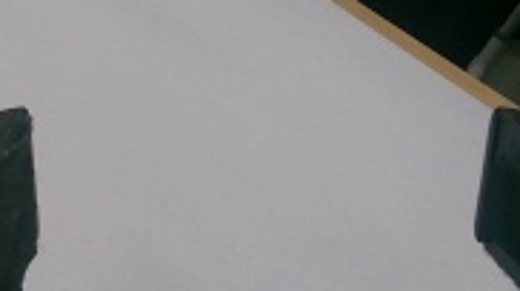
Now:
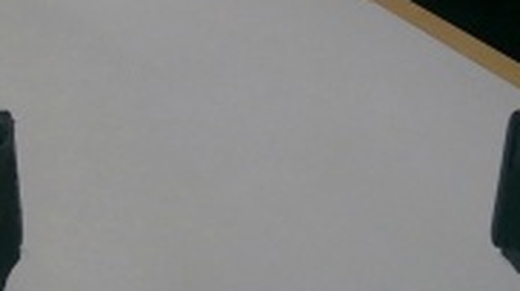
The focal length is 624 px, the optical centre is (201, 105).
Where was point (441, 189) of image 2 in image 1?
[384, 166]
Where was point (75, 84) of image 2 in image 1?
[37, 45]
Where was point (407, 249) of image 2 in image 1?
[353, 217]
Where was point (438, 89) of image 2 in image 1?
[381, 78]
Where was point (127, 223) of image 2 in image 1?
[90, 178]
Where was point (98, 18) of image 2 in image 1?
out of view
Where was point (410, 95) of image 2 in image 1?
[355, 81]
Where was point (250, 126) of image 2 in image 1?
[207, 98]
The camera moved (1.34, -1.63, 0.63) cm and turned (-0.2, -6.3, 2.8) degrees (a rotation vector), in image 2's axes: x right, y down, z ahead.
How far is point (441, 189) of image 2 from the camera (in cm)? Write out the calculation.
Match in image 1: (384, 166)
Lens distortion: small
Corrected for the turn = (384, 166) rotated by (0.2, 6.3, -2.8) degrees = (464, 155)
Disparity in y = 155 - 189 = -34 px
Pixels from centre = 155 - 105 = 50 px
Depth = (focal length · move down - pixels from centre · move ahead) / disparity = (624 · (-1.63) - 50 · 0.63) / (-34) = (-1017.12 - 31.5) / (-34) = -1048.62 / (-34) = 30.8 cm
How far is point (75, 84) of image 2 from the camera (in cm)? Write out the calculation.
Match in image 1: (37, 45)
Lens distortion: small
Corrected for the turn = (37, 45) rotated by (0.2, 6.3, -2.8) degrees = (106, 50)
Disparity in y = 50 - 84 = -34 px
Pixels from centre = 50 - 105 = -55 px
Depth = (focal length · move down - pixels from centre · move ahead) / disparity = (624 · (-1.63) - (-55) · 0.63) / (-34) = (-1017.12 - (-34.65)) / (-34) = -982.47 / (-34) = 28.9 cm
